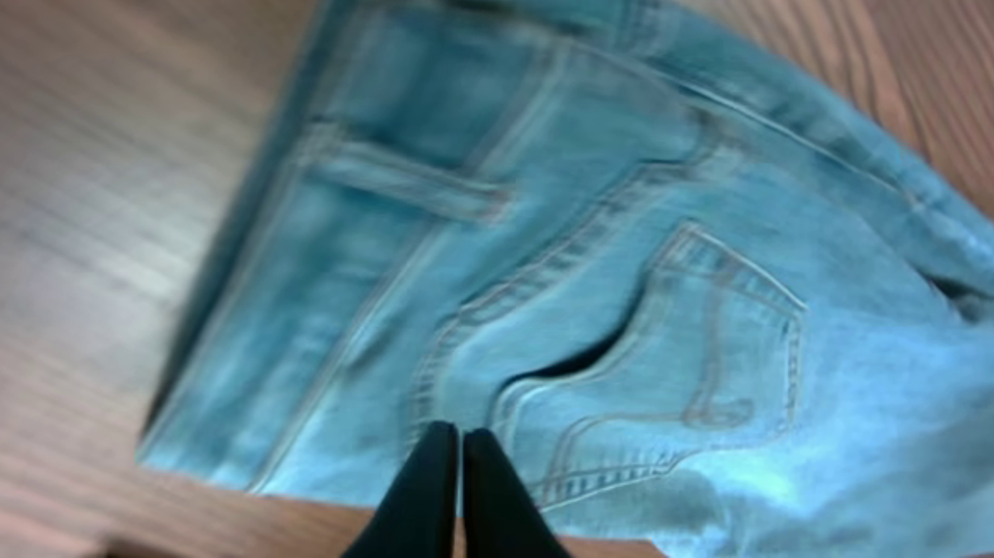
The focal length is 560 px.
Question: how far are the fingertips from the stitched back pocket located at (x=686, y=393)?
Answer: 202 mm

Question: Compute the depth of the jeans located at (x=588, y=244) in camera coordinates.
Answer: 214 mm

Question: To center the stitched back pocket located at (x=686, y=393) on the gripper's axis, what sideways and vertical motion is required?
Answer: right: 107 mm and down: 104 mm

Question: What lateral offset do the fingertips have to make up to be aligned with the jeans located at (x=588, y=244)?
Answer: right: 49 mm

